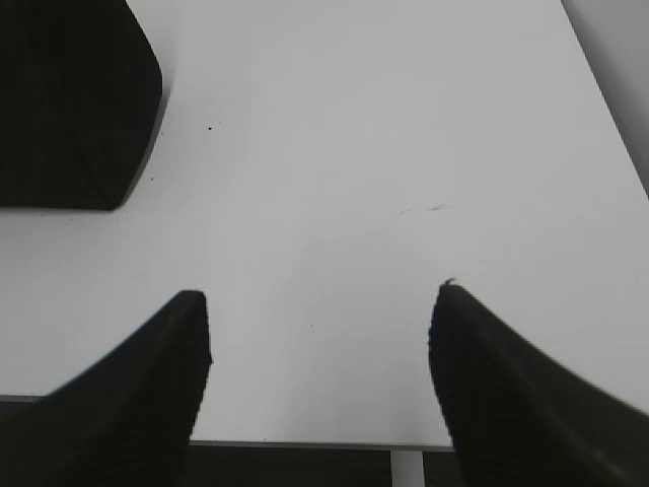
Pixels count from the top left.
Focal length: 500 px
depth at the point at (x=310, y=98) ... 48 centimetres
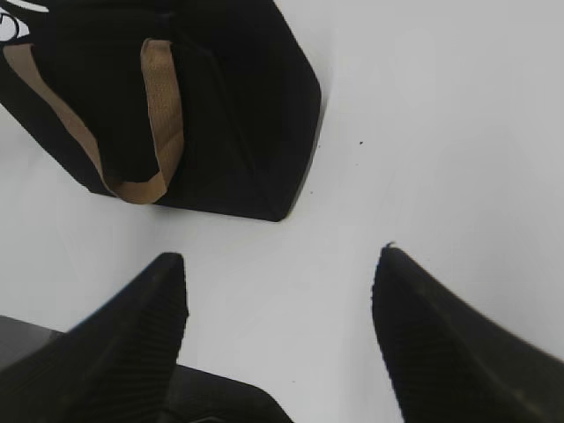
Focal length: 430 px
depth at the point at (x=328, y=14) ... 53 centimetres
